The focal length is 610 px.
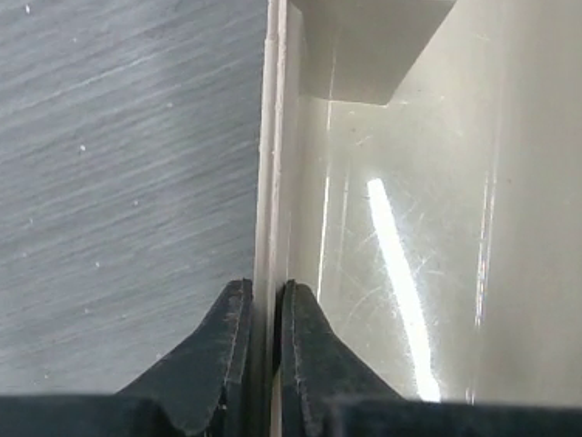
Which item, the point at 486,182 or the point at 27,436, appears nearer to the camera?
the point at 27,436

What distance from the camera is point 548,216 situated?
0.767 feet

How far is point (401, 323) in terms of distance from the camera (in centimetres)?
22.7

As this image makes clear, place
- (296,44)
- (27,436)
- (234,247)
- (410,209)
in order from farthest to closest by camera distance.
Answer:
1. (234,247)
2. (410,209)
3. (296,44)
4. (27,436)

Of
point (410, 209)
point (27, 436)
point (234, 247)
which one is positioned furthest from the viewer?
point (234, 247)

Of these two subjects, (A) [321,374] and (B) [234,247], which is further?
(B) [234,247]

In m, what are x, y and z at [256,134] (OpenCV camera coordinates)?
(-0.015, -0.037, 0.264)

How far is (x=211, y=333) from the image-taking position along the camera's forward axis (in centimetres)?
10.8

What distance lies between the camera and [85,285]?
0.882 feet

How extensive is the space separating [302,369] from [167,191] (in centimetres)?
18.7

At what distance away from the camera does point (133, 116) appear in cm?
27.0

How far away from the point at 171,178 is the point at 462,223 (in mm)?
124

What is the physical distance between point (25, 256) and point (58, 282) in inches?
0.78

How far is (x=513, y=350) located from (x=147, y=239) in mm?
157

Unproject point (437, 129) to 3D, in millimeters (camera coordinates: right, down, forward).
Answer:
(55, -33, 231)

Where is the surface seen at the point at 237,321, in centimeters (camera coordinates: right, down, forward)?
(-1.0, 2.0, 11.5)

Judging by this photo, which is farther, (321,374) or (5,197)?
(5,197)

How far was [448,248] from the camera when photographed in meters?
0.230

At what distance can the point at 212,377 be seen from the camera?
88 millimetres

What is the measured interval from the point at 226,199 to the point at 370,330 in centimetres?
8.6

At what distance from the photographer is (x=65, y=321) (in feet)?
0.883

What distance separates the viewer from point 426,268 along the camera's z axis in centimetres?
22.9

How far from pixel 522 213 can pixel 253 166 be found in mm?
111
